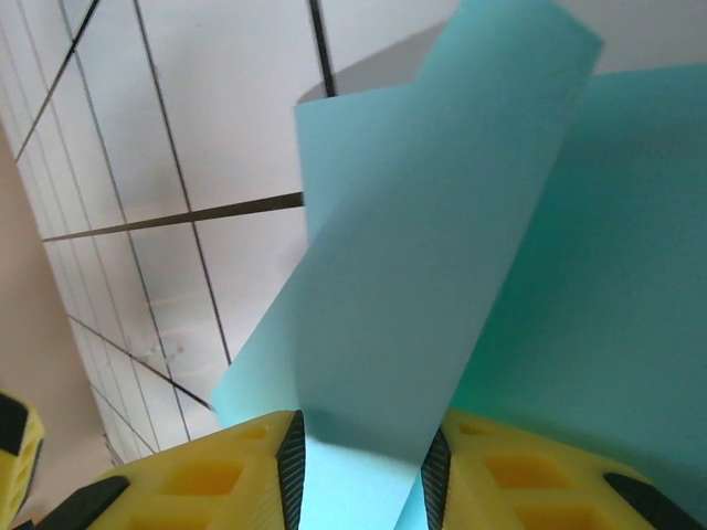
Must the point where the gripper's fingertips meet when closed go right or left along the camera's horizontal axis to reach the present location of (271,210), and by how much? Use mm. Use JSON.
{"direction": "left", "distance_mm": 27}

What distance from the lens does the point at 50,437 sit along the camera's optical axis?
1.994 ft

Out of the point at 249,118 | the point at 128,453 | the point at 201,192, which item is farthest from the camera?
the point at 128,453

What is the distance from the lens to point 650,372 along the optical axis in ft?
0.218

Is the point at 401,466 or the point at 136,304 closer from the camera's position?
the point at 401,466

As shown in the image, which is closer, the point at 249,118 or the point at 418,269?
the point at 418,269

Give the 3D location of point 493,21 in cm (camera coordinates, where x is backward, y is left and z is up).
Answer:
(-6.7, -2.2, 3.8)

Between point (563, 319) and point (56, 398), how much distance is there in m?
0.720

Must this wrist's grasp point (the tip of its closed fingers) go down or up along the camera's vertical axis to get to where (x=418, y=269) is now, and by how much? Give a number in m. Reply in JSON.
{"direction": "up", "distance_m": 0.034}

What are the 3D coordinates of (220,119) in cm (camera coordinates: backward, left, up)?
(-14.0, 4.3, 4.8)

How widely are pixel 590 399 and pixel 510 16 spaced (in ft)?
0.209

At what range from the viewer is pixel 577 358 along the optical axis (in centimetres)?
7.4

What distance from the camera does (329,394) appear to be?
9.2 cm

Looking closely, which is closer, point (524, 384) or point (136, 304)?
point (524, 384)

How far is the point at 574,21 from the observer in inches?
2.39

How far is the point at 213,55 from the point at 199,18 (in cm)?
1.2

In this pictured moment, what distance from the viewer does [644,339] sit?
6.6 centimetres

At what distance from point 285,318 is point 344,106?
49mm

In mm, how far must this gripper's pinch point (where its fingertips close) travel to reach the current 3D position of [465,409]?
23

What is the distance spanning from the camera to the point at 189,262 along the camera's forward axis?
0.195 m

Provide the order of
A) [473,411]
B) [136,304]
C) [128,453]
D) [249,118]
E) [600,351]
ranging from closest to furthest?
[600,351], [473,411], [249,118], [136,304], [128,453]

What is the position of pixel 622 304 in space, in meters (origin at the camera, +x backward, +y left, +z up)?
(-0.067, -0.041, -0.005)

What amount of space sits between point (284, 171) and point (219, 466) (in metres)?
0.079

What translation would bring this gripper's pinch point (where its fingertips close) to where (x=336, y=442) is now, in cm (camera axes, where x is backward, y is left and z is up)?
(0.0, 0.6, -0.2)

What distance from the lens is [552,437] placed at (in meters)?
0.082

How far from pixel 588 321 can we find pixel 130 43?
195 mm

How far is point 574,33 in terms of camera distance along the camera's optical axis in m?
0.061
